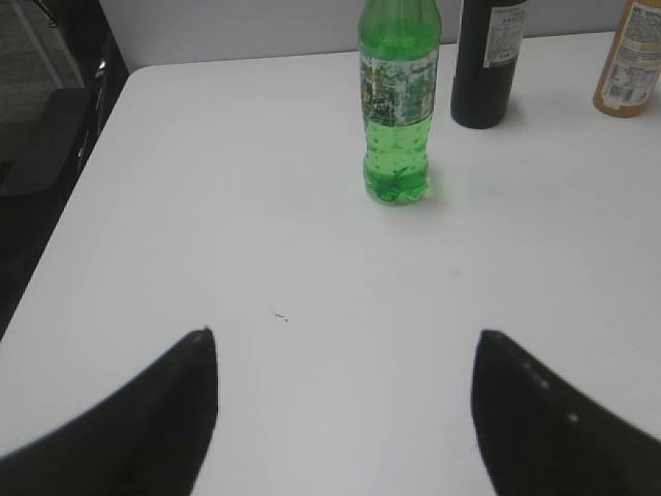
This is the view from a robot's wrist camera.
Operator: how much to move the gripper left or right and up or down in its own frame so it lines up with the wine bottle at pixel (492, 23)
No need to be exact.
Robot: right by 5 inches; up by 4 inches
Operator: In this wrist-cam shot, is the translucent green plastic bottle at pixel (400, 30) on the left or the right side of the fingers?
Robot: right
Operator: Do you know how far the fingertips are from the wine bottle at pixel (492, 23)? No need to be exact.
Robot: about 17 inches
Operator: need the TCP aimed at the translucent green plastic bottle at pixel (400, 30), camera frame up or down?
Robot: up
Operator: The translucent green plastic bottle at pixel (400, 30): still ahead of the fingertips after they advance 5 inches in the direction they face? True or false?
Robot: true
